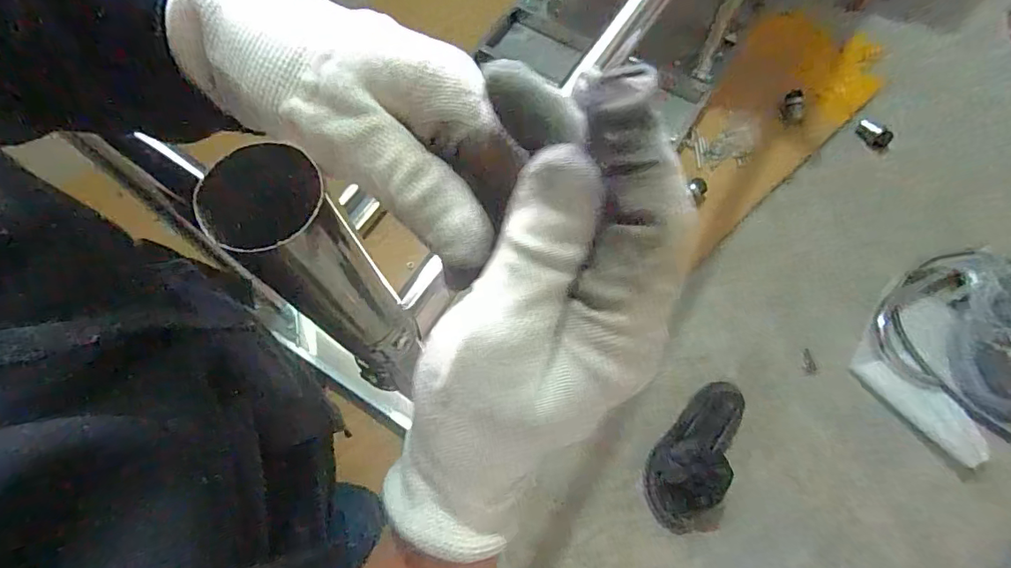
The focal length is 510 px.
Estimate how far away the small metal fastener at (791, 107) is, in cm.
106.9
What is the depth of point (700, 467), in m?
0.771
